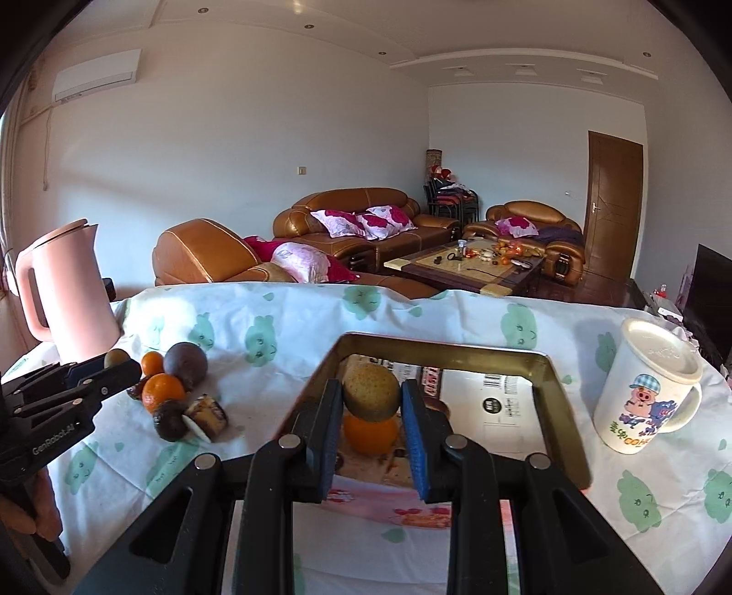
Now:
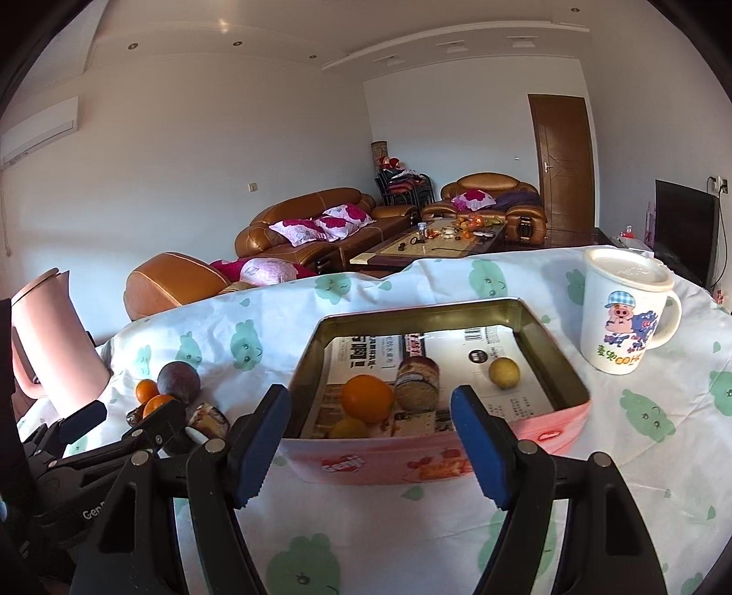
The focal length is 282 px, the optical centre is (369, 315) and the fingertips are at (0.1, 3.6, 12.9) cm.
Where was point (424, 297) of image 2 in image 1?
[452, 332]
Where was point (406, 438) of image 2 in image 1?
[399, 483]
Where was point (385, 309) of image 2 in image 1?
[410, 338]
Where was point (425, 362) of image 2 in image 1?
[438, 401]
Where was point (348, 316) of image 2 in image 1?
[371, 337]
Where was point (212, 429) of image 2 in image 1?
[209, 423]
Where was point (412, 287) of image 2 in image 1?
[442, 319]
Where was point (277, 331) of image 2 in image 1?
[296, 334]
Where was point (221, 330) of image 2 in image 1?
[239, 319]
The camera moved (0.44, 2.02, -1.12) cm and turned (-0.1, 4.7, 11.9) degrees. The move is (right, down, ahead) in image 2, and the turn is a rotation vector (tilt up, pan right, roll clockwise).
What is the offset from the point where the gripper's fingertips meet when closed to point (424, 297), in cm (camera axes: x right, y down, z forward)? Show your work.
Same point in image 1: (452, 332)
Lens distortion: small
Without the rotation = (452, 332) rotated by (0.1, -4.7, -11.9) degrees = (429, 316)
Disparity in y = 316 - 297 = 19 px
Pixels from centre = 316 - 315 = 1 px
Depth = (focal length * move down - pixels from centre * move ahead) / disparity = (282 * 2.02 - 1 * (-1.12)) / 19 = (569.64 - (-1.12)) / 19 = 570.76 / 19 = 30.0 cm
Right of the camera ~ 6.0 cm
Down from the camera ~ -2.0 cm
From the fingertips = (right, down, depth) - fingertips = (6.0, -2.0, 30.0) - (0.1, 3.6, 12.9) = (5.9, -5.6, 17.1) cm
Would closing now pinch that exact spot? no
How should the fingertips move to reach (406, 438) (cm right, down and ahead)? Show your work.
Same point in image 1: (399, 483)
Lens distortion: too large to triangulate
Depth ~ 13.8 cm
Right of the camera ~ 1.9 cm
Down from the camera ~ 6.5 cm
From the fingertips = (right, down, depth) - fingertips = (1.9, 6.5, 13.8) - (0.1, 3.6, 12.9) = (1.8, 2.9, 0.9) cm
Would closing now pinch that exact spot? no
